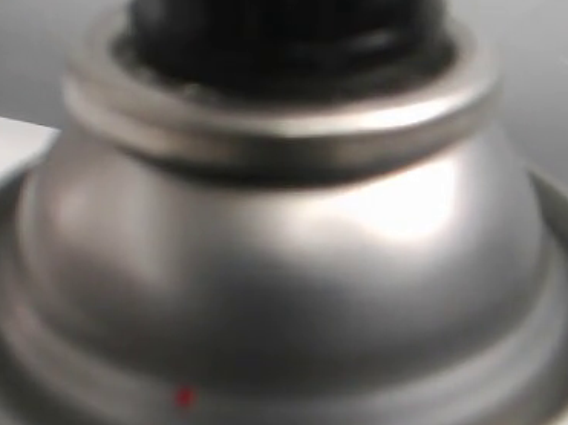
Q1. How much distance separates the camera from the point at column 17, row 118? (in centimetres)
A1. 53.6

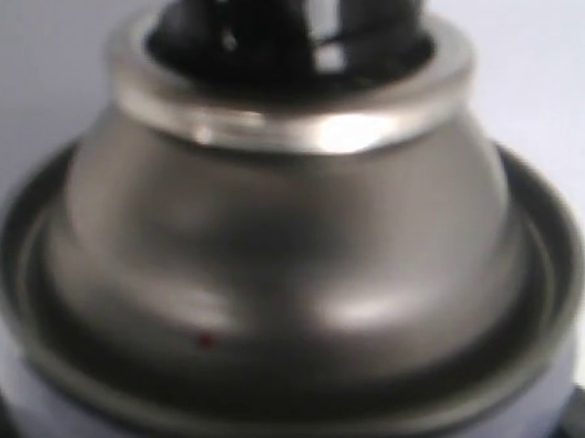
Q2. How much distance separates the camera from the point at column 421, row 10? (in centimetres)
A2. 16.5

